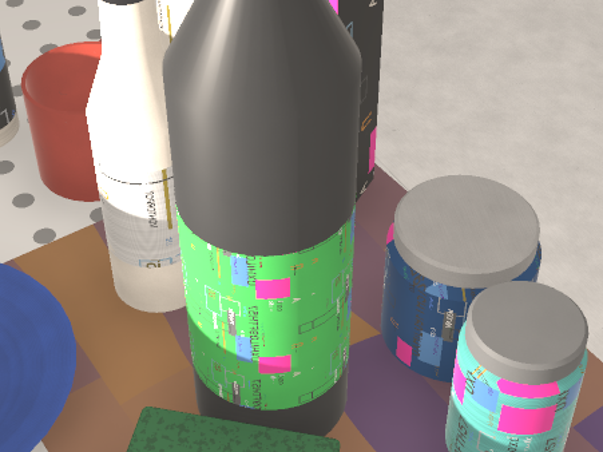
**Question:** please estimate depth for the bottle at (265, 175)
Measure in centimetres. A rough figure will do.
**Answer:** About 48 centimetres from the camera.

**Question:** Quick check: how far is point (316, 6) from the jar at (451, 264) in centimetres? A rough figure will do.
**Answer:** roughly 19 centimetres

**Question:** Camera-to-jar at (451, 264) range in centimetres? A rough figure will do.
**Answer:** It's about 60 centimetres away.

**Question:** How far off is point (562, 183) from whoever took this picture in centimetres? A rough figure will do.
**Answer:** It's about 183 centimetres away.

